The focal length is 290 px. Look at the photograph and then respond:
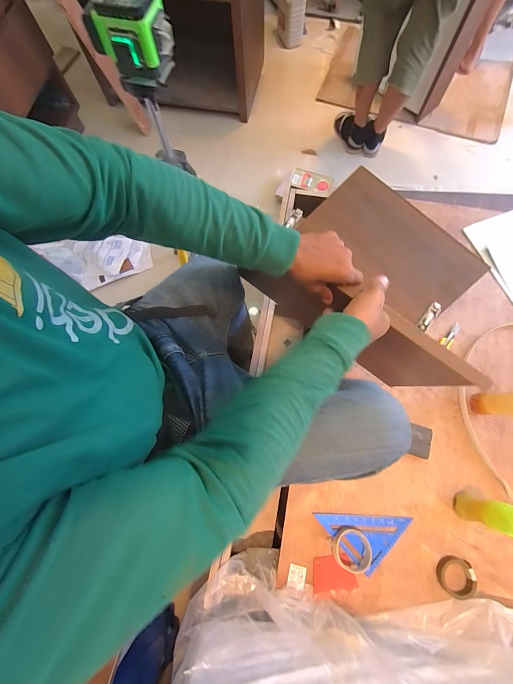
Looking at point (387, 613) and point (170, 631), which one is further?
point (170, 631)

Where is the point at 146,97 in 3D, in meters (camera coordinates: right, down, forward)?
(-0.199, -0.442, 0.522)

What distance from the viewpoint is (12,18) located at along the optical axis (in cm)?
104.6

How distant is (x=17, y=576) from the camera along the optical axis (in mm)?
147

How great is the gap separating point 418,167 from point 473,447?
133.4 centimetres

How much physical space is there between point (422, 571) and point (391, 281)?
782 mm

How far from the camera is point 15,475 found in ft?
0.558

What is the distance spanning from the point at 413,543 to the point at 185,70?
86.18 inches

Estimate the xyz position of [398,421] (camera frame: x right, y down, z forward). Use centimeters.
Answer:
(18.6, 10.5, 37.9)

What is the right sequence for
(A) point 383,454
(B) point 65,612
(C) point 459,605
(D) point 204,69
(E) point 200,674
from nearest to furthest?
(B) point 65,612 → (A) point 383,454 → (E) point 200,674 → (C) point 459,605 → (D) point 204,69

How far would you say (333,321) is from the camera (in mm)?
383

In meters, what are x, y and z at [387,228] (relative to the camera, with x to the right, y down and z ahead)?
(0.407, -0.354, 0.897)

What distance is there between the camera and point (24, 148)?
0.793ft

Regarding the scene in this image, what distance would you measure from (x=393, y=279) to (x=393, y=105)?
88.5cm

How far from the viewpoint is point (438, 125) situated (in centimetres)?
150.3

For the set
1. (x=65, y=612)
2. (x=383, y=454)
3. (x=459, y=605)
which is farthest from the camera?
(x=459, y=605)

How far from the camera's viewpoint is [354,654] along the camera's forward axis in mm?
608

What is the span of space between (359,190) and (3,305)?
98.3 centimetres

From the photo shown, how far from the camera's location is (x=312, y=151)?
58.49 inches

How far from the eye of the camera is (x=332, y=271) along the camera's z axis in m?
0.420

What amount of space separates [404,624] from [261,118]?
6.919ft

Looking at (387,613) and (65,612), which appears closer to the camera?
(65,612)

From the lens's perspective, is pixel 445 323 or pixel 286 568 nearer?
pixel 286 568
